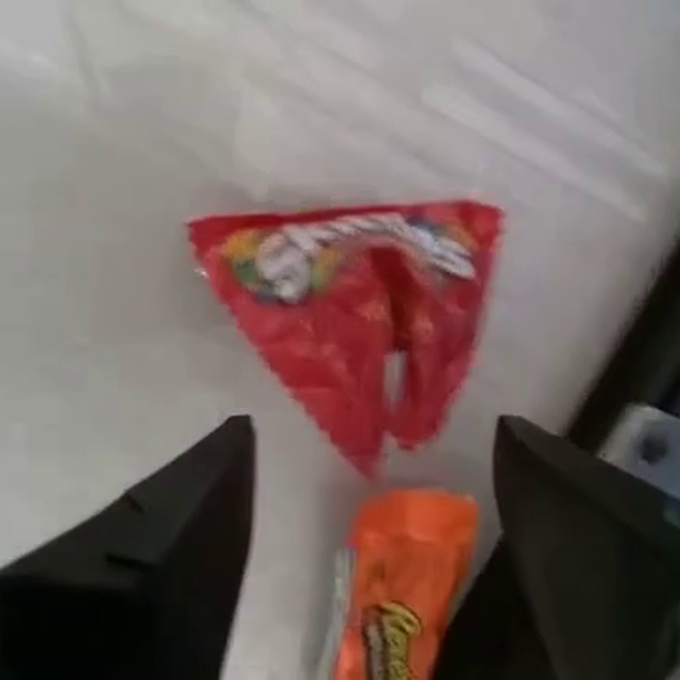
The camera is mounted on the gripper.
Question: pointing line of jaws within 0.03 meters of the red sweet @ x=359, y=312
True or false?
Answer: True

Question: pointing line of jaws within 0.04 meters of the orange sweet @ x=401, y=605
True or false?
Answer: False

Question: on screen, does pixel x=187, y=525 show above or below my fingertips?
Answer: In the picture, pixel x=187, y=525 is below the fingertips.

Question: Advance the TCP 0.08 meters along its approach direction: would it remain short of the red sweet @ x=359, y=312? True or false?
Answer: False

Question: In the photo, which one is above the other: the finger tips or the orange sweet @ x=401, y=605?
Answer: In the photo, the finger tips are above the orange sweet @ x=401, y=605.

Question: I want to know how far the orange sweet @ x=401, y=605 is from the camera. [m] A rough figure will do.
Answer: The orange sweet @ x=401, y=605 sits about 0.18 meters away.

